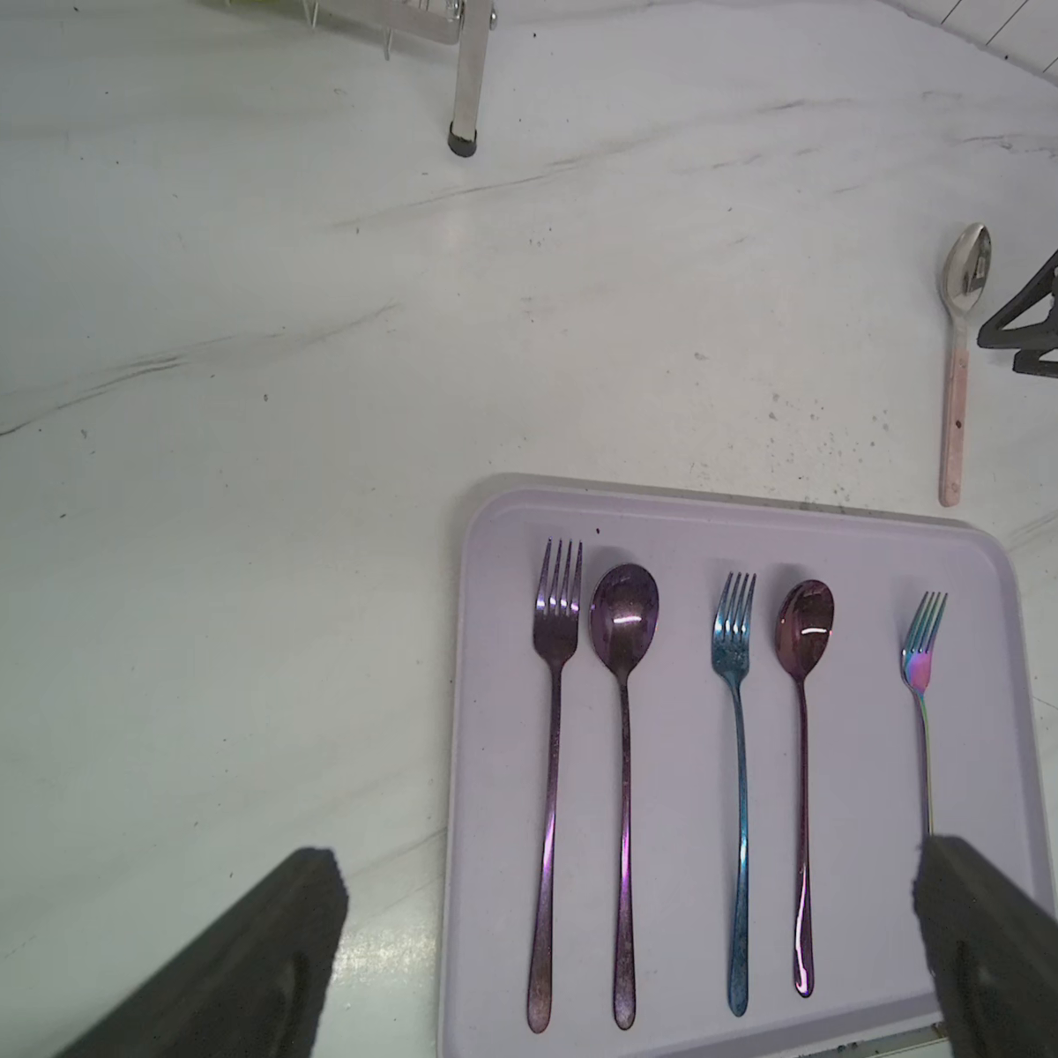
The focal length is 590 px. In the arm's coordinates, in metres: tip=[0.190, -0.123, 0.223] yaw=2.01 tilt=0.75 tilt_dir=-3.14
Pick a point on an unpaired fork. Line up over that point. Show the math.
Unpaired fork: pixel (920, 658)
Spot straight below the gripper: (435, 725)
Gap right in the image ≈ 0.306 m
Gap up in the image ≈ 0.028 m
Image right, in the arm's axes = (cos(yaw), sin(yaw)) = (cos(2.01), sin(2.01)) = (-0.425, 0.905)
Image up, in the arm's axes = (-sin(yaw), cos(yaw)) = (-0.905, -0.425)
Move = gap right · image right + gap up · image up = 0.306 · (-0.425, 0.905) + 0.028 · (-0.905, -0.425) = (-0.155, 0.265) m
Target = tip + move = (0.190, -0.123) + (-0.155, 0.265) = (0.035, 0.142) m
Length of the move = √((-0.155)² + 0.265²) = 0.307 m
Lined up before the move (within 0.02 m)? 0.307 ≥ 0.02, so no
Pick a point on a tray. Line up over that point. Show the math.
Tray: pixel (875, 549)
Spot straight below the gripper: (435, 725)
Gap right in the image ≈ 0.281 m
Gap up in the image ≈ 0.095 m
Image right, in the arm's axes = (cos(yaw), sin(yaw)) = (cos(2.01), sin(2.01)) = (-0.425, 0.905)
Image up, in the arm's axes = (-sin(yaw), cos(yaw)) = (-0.905, -0.425)
Move = gap right · image right + gap up · image up = 0.281 · (-0.425, 0.905) + 0.095 · (-0.905, -0.425) = (-0.205, 0.214) m
Target = tip + move = (0.190, -0.123) + (-0.205, 0.214) = (-0.015, 0.091) m
Length of the move = √((-0.205)² + 0.214²) = 0.296 m
Lined up before the move (within 0.02 m)? 0.296 ≥ 0.02, so no
